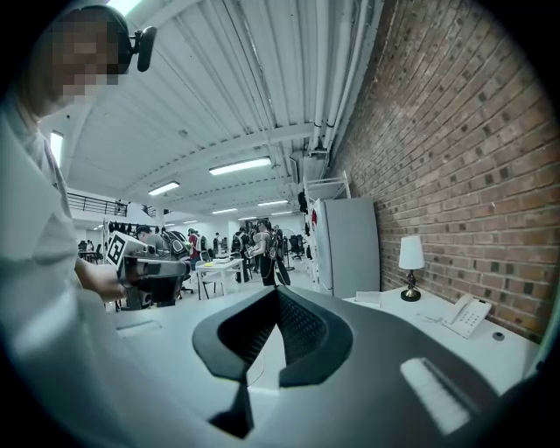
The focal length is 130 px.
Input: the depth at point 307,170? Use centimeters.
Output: About 276.5 centimeters
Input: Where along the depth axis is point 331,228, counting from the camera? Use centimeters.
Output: About 116.0 centimeters
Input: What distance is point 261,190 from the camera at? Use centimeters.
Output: About 416.6 centimeters
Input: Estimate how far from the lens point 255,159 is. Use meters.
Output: About 2.128 meters
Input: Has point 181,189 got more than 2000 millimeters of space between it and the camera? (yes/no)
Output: Yes
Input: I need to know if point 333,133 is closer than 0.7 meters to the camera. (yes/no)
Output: No
